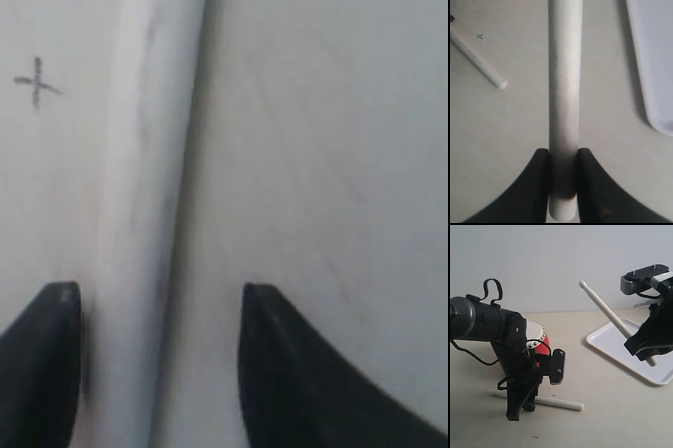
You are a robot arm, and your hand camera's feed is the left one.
| the small pencilled cross at <35, 83> ahead of fingertips along the gripper's axis | 1.1 cm. |
| shift to point the gripper at the small pencilled cross at <35, 83> | 2.5 cm to the left / 4.5 cm up. |
